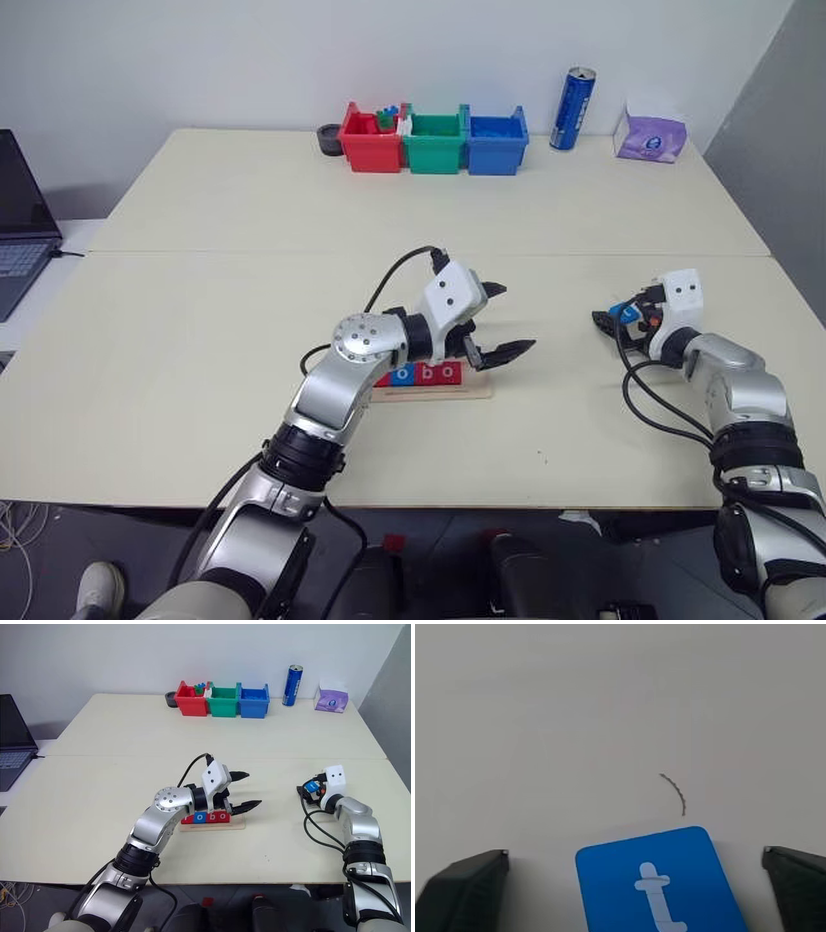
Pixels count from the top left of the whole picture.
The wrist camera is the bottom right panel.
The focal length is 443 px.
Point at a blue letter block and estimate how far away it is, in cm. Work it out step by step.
Pixel: (662, 907)
Edges: (588, 923), (731, 894)
Size in the image = sqrt((731 - 588)^2 + (923 - 894)^2) = 146 px
Real size ≈ 3.3 cm
Distance from the camera = focal length * real size / size in the image = 443 * 3.3 / 146 = 10.0 cm
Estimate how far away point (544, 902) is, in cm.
11.3
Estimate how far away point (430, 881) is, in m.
0.07
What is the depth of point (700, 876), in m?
0.10
